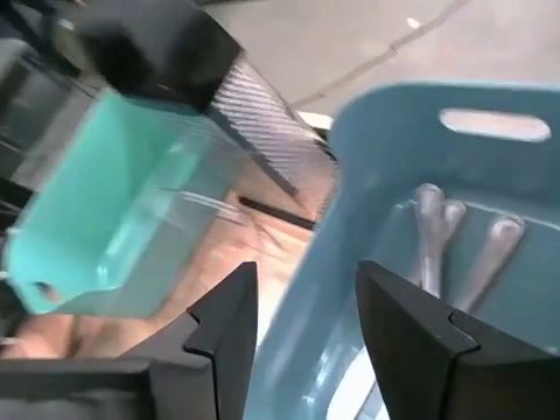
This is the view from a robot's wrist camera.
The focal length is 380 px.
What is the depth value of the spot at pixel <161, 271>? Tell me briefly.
Approximately 40.7cm.
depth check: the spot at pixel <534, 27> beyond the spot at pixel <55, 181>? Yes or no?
yes
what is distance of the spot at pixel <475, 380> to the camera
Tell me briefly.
Maybe 5.4cm.
